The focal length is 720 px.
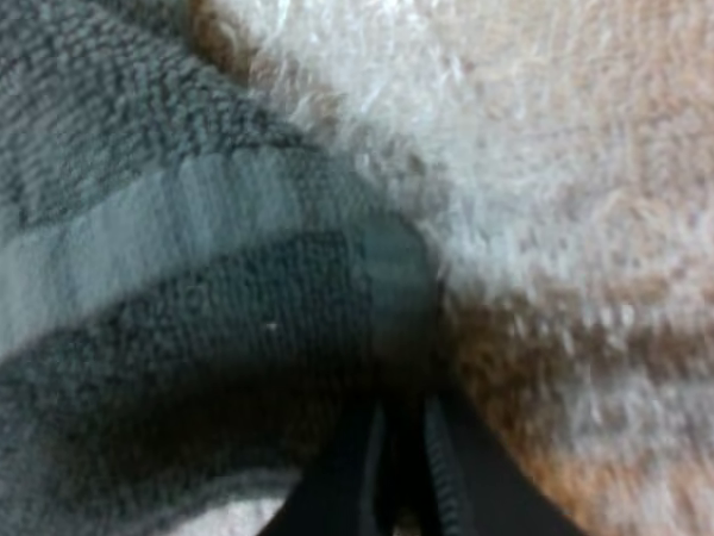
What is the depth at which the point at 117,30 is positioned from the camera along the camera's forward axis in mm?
127

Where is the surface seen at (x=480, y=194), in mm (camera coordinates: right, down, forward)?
(20, -12, 117)

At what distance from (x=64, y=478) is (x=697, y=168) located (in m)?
0.127

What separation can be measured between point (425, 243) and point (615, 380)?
3.8 cm

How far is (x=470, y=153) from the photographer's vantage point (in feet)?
0.382

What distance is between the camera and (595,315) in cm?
11.5

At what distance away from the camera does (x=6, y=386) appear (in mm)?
142

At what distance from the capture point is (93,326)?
0.134 metres

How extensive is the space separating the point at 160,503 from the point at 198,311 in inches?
1.69

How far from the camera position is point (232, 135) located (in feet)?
0.412

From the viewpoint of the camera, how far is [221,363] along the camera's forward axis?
0.431 feet

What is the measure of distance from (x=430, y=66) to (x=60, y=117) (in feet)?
0.216

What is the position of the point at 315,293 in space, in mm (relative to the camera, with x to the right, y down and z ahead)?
(-7, 4, 125)

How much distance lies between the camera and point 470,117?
4.55 inches

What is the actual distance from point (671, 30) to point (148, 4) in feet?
0.279

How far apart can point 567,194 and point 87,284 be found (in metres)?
0.085

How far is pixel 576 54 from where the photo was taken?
109mm

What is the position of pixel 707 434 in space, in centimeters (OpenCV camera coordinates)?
(5.4, 2.6, 11.2)
